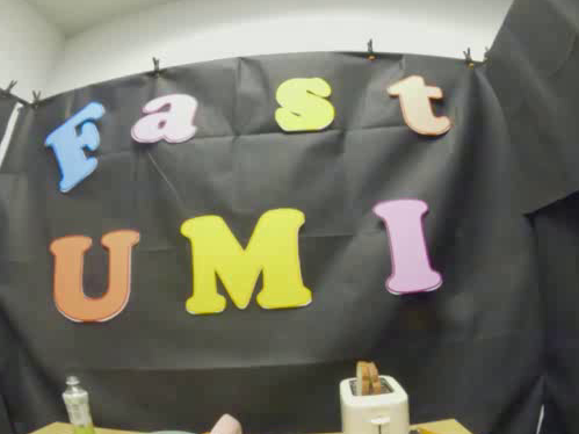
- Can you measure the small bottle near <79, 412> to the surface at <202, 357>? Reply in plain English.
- Roughly 39 cm in a straight line.
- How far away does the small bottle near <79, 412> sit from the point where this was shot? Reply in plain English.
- Approximately 63 cm.
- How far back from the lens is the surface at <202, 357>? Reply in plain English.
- That's 93 cm.
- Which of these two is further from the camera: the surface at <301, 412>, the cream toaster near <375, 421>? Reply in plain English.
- Farther: the surface at <301, 412>
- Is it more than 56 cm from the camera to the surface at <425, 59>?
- Yes
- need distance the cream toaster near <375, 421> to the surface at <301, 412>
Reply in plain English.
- Around 38 cm.
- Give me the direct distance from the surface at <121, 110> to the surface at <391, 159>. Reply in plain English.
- That's roughly 96 cm.
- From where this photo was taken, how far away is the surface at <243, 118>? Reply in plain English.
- 119 cm, roughly.
